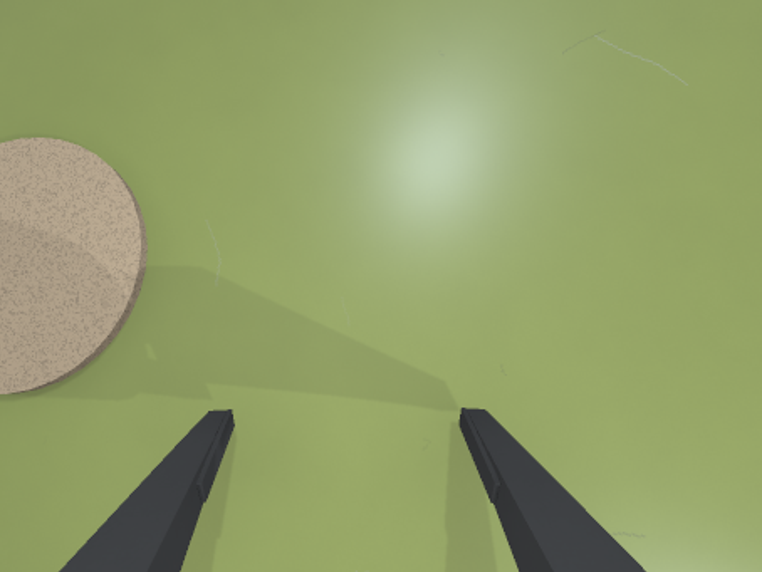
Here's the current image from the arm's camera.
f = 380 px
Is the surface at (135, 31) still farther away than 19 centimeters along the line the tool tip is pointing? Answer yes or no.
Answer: no
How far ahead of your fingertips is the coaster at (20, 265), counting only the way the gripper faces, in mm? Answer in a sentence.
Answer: Along the tool axis, the coaster at (20, 265) sits beyond the tool tip by 38 millimeters.
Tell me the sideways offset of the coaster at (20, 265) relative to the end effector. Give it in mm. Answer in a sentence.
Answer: The off-center distance of the coaster at (20, 265) from the gripper centerline is 118 millimeters to the left.
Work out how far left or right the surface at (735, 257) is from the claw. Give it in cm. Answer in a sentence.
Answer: The side-to-side move that centers the gripper on the surface at (735, 257) is 12.3 centimeters to the right.
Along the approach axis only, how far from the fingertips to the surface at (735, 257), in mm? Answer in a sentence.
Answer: Measured along the approach axis, the fingertips are short of the surface at (735, 257) by 28 millimeters.
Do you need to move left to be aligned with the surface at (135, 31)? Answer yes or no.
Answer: yes
